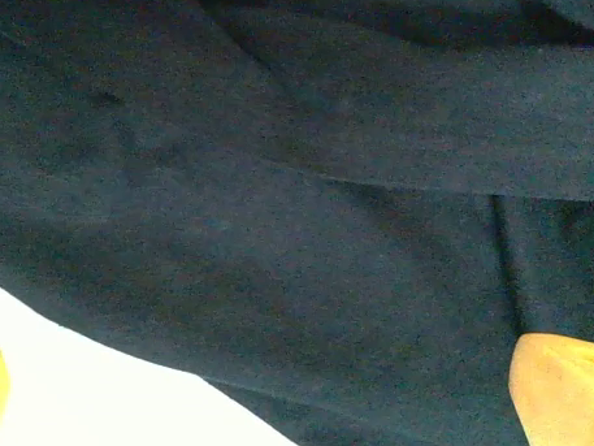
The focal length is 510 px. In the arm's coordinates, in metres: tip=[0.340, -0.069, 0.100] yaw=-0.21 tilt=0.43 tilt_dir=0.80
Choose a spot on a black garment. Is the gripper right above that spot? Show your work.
Black garment: pixel (306, 215)
Going straight down, the gripper lands at: (198, 255)
Error right in the picture ≈ 0.038 m
Error up in the picture ≈ 0.012 m
Picture right, in the arm's axes = (cos(yaw), sin(yaw)) = (cos(-0.21), sin(-0.21)) = (0.978, -0.208)
Picture up, in the arm's axes = (-sin(yaw), cos(yaw)) = (0.208, 0.978)
Move = error right × picture right + error up × picture up = 0.038 × (0.978, -0.208) + 0.012 × (0.208, 0.978) = (0.040, 0.004) m
New position = tip + move = (0.340, -0.069) + (0.040, 0.004) = (0.380, -0.065) m
Length of the move = √(0.040² + 0.004²) = 0.040 m
Lined up (within 0.02 m)? 0.040 ≥ 0.02, so no
